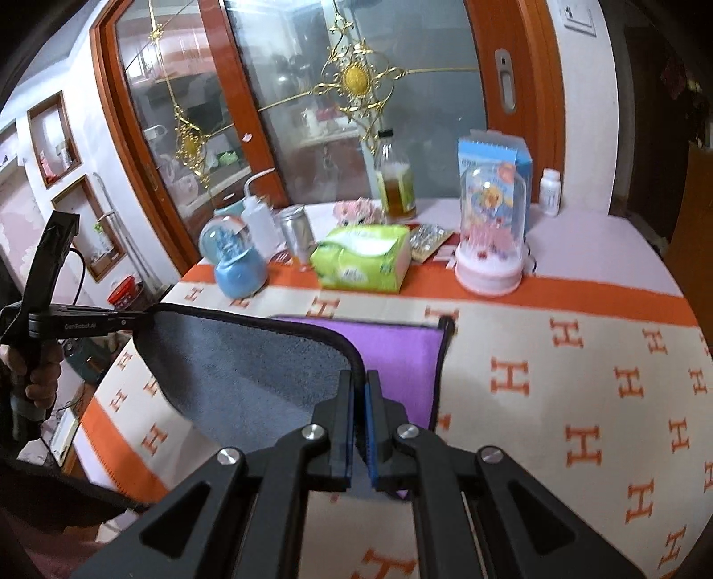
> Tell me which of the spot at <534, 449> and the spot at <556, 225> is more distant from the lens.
The spot at <556, 225>
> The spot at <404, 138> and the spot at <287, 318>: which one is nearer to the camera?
The spot at <287, 318>
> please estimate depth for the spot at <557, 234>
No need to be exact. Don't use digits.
Forty-two centimetres
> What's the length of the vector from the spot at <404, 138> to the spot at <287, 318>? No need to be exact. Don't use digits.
Fifty-two centimetres
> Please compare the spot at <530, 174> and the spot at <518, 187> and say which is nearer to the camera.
The spot at <518, 187>
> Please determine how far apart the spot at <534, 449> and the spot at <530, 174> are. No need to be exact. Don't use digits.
Forty-two centimetres
